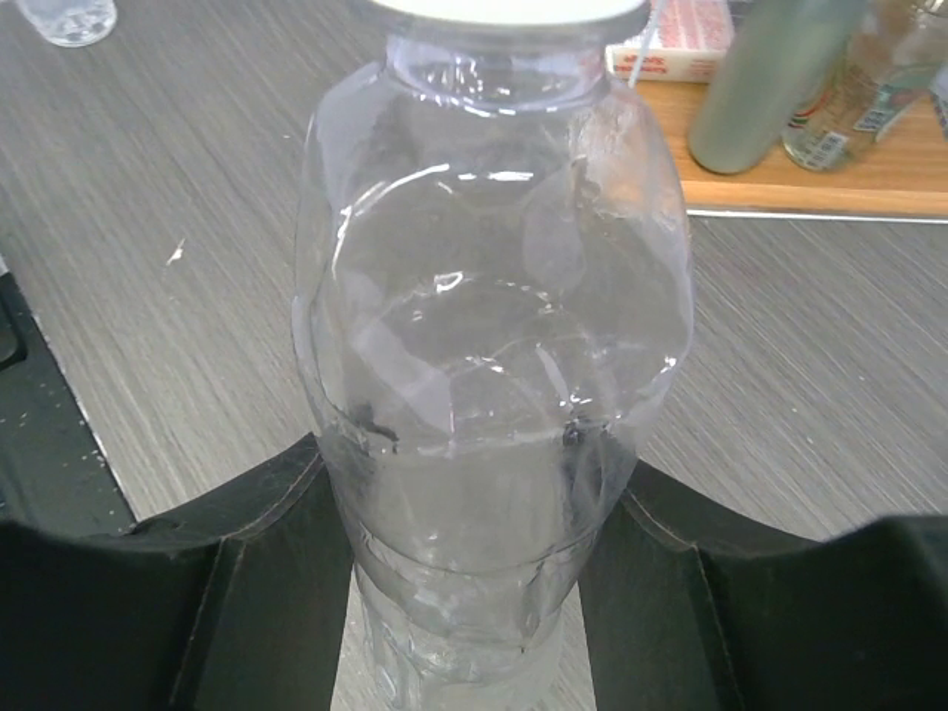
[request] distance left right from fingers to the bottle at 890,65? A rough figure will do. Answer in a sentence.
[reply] The off-center distance of the bottle at 890,65 from the gripper centerline is 261 millimeters to the right.
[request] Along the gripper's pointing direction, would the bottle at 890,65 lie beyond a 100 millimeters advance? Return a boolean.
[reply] true
